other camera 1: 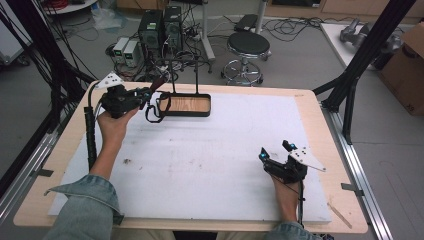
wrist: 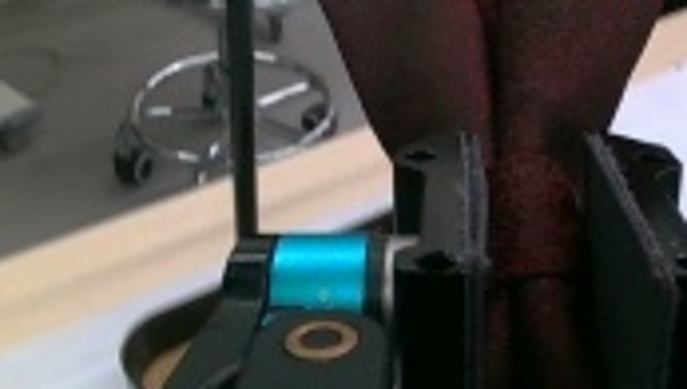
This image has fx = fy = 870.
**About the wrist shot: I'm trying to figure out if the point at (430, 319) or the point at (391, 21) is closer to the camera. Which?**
the point at (430, 319)

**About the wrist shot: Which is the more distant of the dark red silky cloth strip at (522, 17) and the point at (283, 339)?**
the dark red silky cloth strip at (522, 17)

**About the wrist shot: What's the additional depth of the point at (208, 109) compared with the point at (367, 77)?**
143.0 cm

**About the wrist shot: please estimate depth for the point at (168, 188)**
145.8 cm

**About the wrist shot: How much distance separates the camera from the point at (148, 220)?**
40.5 cm

